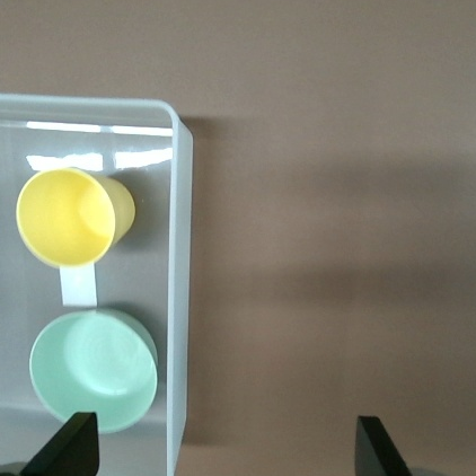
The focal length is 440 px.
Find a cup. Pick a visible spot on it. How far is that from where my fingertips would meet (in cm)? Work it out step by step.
Where the fingertips would meet: at (228, 439), depth: about 16.4 cm
Cup: at (93, 359), depth: about 44.7 cm
Forward = object depth - fingertip depth = 44.7 - 16.4 = 28.3 cm
Right of the fingertips: about -15.7 cm
Down from the fingertips: about 2.5 cm
Total distance = sqrt(forward^2 + right^2 + down^2) = sqrt(28.3^2 + (-15.7)^2 + 2.5^2) = 32.5 cm
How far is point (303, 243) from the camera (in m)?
0.41
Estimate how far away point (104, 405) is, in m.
0.44
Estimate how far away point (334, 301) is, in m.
0.42
